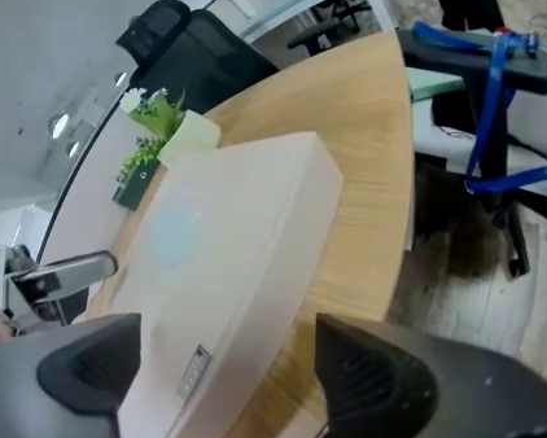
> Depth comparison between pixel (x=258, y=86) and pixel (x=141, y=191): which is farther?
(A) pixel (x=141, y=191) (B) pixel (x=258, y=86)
A
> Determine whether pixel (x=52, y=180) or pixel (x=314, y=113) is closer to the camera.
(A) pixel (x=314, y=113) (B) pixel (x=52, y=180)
A
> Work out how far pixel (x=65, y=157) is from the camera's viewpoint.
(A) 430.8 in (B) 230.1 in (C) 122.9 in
C
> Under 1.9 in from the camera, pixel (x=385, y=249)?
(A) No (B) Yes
A
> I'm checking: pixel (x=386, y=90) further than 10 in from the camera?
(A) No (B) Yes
A
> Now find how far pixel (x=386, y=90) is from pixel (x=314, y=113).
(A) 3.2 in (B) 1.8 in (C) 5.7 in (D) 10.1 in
A
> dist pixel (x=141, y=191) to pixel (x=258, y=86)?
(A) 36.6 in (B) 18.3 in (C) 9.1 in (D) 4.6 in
B
